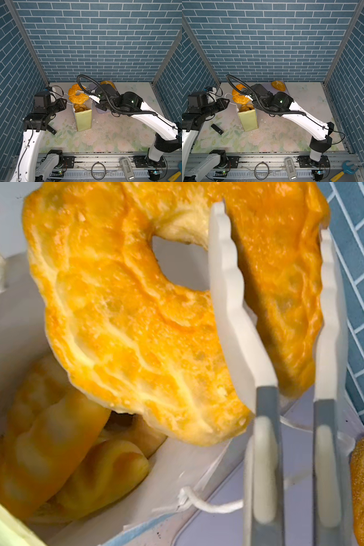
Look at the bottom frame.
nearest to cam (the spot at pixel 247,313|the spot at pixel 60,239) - the spot at pixel 247,313
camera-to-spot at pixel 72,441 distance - 294 mm
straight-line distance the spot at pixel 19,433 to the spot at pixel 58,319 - 173 mm
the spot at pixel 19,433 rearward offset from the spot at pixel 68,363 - 144 mm
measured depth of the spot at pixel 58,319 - 172 mm
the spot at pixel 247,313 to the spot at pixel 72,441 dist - 207 mm
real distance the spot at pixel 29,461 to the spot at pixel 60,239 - 173 mm
